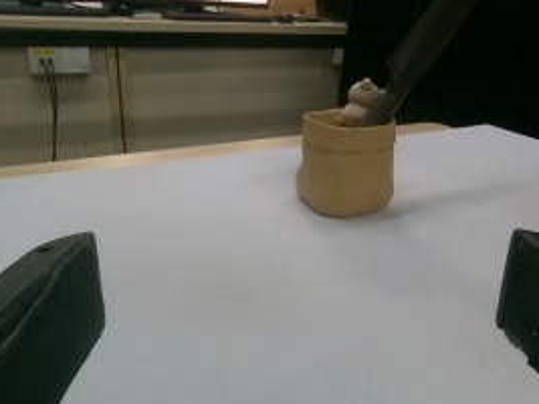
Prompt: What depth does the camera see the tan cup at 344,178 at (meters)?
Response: 0.35 meters

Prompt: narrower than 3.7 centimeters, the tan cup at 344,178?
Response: No

